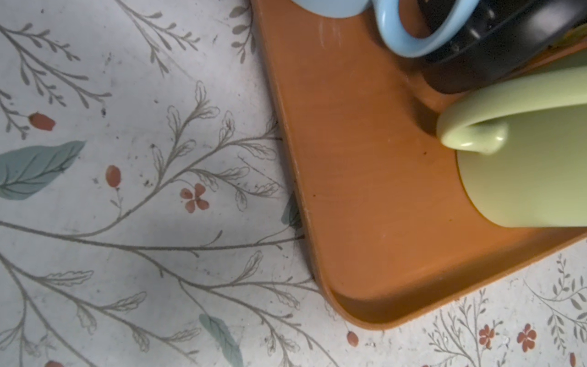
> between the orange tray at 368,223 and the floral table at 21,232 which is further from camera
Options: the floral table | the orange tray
the orange tray
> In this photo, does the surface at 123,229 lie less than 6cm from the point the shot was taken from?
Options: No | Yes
No
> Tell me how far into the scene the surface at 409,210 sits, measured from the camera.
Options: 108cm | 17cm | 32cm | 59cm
17cm
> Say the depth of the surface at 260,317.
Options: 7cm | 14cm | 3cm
14cm
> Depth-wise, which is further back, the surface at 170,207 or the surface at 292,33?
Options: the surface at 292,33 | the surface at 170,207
the surface at 292,33
